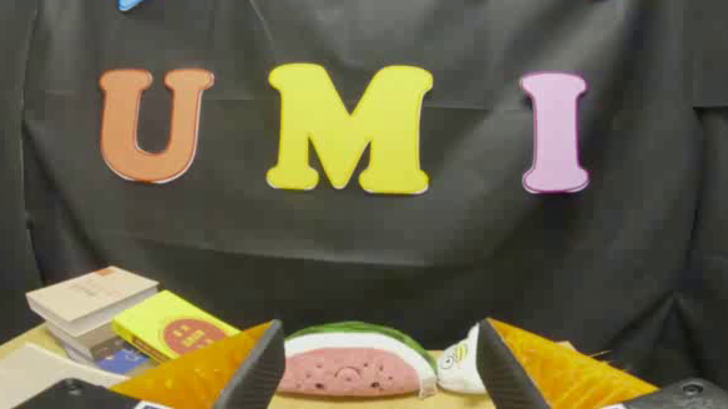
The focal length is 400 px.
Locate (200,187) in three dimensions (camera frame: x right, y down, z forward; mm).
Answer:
(-382, -34, 883)

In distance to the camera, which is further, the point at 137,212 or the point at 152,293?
the point at 137,212

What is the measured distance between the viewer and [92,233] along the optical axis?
0.89 metres

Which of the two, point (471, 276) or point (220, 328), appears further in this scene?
point (471, 276)

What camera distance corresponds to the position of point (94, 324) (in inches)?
23.28

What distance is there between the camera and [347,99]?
0.84 meters

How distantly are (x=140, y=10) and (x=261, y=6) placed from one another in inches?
14.44

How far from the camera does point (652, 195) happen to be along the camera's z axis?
826 millimetres

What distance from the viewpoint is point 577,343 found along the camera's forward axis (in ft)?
2.97

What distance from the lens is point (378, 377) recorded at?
60.1 cm

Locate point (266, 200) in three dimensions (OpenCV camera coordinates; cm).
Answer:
(-21.8, -0.7, 88.0)

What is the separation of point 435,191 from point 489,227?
0.504ft

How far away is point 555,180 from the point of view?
84.0cm

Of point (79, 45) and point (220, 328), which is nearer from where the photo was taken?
point (220, 328)

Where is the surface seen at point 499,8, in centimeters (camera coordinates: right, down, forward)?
(31.0, -51.3, 78.4)

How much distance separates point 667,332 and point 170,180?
140.4 cm

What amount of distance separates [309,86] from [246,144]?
205 mm

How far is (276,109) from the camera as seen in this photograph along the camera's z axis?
2.789ft

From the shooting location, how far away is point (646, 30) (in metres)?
0.76

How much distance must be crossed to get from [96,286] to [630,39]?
1.43m

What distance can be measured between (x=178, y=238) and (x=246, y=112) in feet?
1.25
